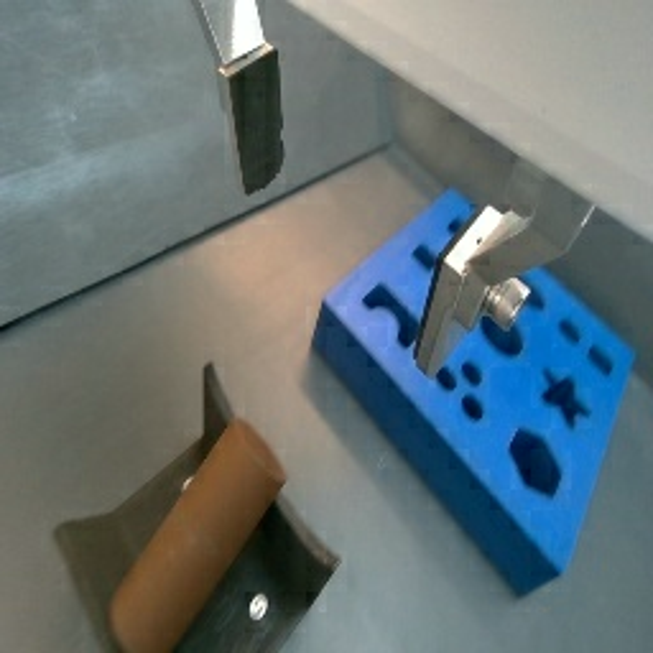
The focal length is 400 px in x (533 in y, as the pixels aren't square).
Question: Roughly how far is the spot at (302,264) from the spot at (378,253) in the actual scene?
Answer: It comes to 8.6 centimetres.

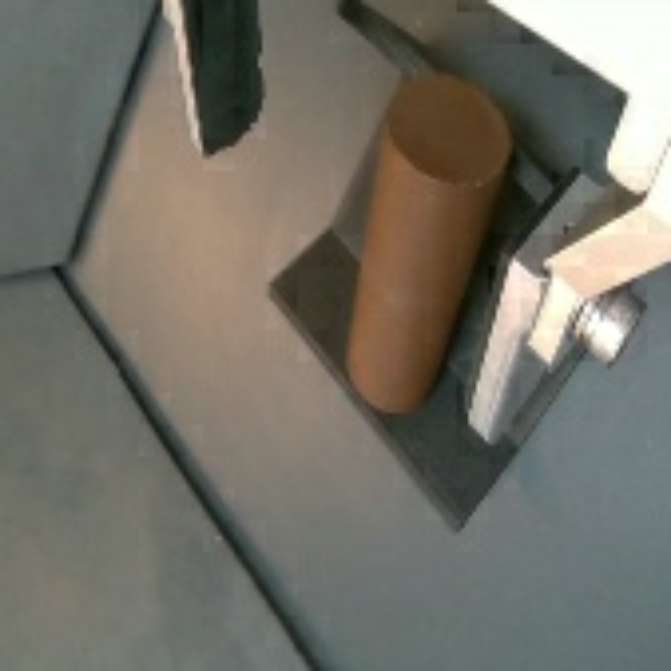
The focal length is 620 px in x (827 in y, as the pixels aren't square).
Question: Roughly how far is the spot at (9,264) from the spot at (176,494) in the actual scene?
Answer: It comes to 16.7 centimetres.

